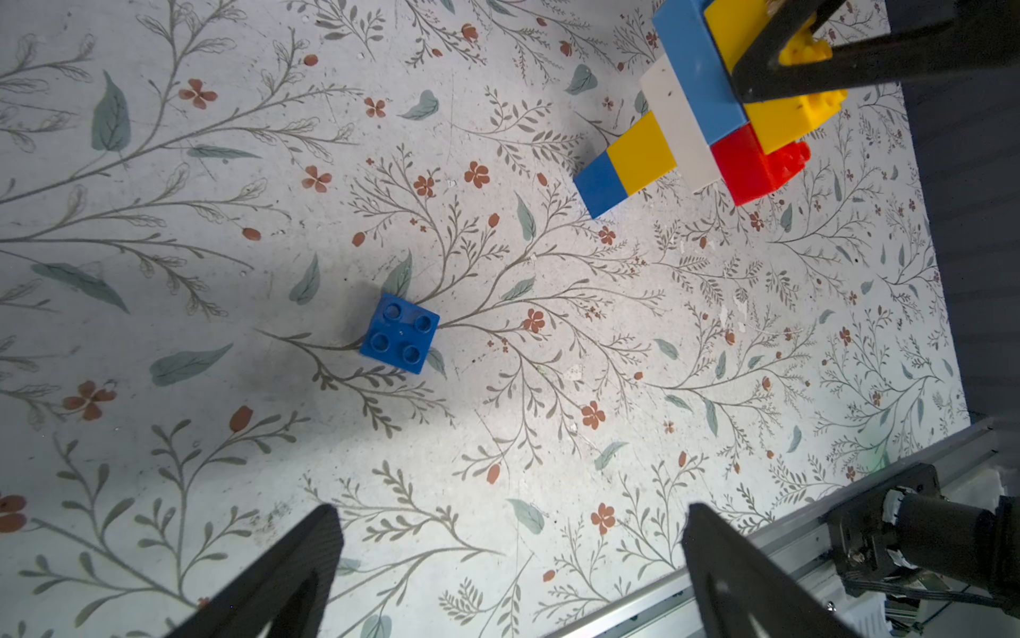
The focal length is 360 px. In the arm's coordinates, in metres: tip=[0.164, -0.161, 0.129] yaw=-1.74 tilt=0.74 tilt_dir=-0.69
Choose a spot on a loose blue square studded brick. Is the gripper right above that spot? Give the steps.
Loose blue square studded brick: pixel (400, 333)
Going straight down, the gripper lands at: (424, 447)
Offset right in the image ≈ -0.018 m
Offset up in the image ≈ 0.057 m
Image right, in the arm's axes = (cos(yaw), sin(yaw)) = (cos(-1.74), sin(-1.74)) = (-0.168, -0.986)
Image up, in the arm's axes = (-sin(yaw), cos(yaw)) = (0.986, -0.168)
Move = offset right × image right + offset up × image up = -0.018 × (-0.168, -0.986) + 0.057 × (0.986, -0.168) = (0.059, 0.008) m
New position = tip + move = (0.164, -0.161) + (0.059, 0.008) = (0.223, -0.153) m
Distance to move = √(0.059² + 0.008²) = 0.060 m
Lined up (within 0.02 m)? 0.060 ≥ 0.02, so no
